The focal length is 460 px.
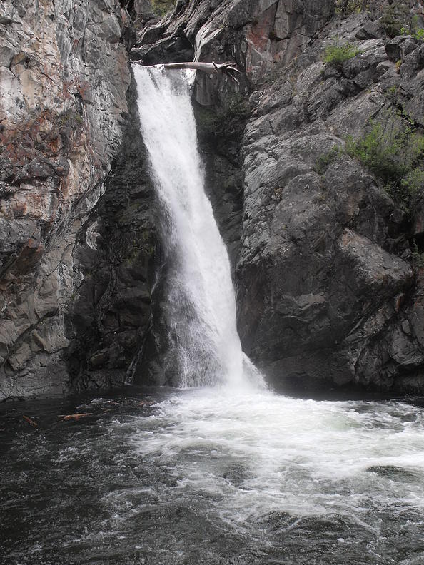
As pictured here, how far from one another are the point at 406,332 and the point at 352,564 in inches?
398

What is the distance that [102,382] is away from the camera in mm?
15568

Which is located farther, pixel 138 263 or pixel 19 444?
pixel 138 263

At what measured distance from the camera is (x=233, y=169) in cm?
2006

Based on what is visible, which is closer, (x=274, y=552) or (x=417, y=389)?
(x=274, y=552)

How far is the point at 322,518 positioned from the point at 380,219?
420 inches

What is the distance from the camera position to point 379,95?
16.4 meters

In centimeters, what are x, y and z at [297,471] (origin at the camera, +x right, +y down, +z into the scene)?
(150, 333, 800)

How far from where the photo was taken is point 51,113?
531 inches

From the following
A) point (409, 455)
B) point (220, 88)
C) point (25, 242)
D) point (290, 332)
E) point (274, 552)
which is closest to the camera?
point (274, 552)

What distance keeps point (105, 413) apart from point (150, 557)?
684cm

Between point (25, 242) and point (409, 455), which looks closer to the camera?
point (409, 455)

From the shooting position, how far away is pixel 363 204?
14.8 m

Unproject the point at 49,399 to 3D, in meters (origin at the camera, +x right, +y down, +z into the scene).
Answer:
(-4.89, 3.54, 13.83)

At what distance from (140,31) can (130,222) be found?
19.0 metres

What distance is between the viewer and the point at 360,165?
1524cm

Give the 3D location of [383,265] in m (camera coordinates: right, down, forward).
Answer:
(5.39, -0.53, 14.25)

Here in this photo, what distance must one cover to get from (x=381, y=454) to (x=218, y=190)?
531 inches

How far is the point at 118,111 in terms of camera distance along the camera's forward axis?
17457mm

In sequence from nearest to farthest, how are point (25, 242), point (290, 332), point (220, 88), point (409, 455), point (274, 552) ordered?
point (274, 552)
point (409, 455)
point (25, 242)
point (290, 332)
point (220, 88)

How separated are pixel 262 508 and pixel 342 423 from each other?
16.0 ft

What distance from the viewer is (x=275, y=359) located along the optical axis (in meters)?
15.1

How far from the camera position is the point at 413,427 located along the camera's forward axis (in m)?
10.6
